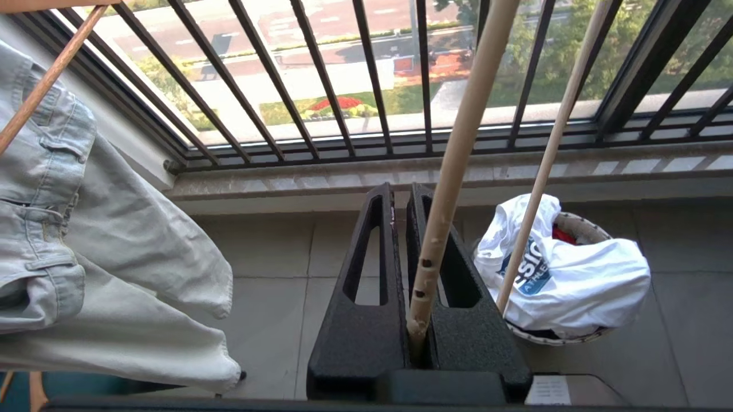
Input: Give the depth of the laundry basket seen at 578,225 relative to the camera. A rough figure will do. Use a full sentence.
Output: From the viewpoint of this photo, the laundry basket seen at 578,225 is 103 centimetres away.
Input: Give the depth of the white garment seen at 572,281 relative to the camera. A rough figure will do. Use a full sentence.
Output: From the viewpoint of this photo, the white garment seen at 572,281 is 93 centimetres away.
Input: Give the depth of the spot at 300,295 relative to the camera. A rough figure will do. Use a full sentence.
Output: From the viewpoint of this photo, the spot at 300,295 is 149 centimetres away.
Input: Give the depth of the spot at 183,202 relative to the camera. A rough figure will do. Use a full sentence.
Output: From the viewpoint of this photo, the spot at 183,202 is 147 centimetres away.
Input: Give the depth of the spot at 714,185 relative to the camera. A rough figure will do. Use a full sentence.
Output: From the viewpoint of this photo, the spot at 714,185 is 120 centimetres away.
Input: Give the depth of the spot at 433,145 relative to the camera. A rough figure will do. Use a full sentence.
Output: From the viewpoint of this photo, the spot at 433,145 is 124 centimetres away.
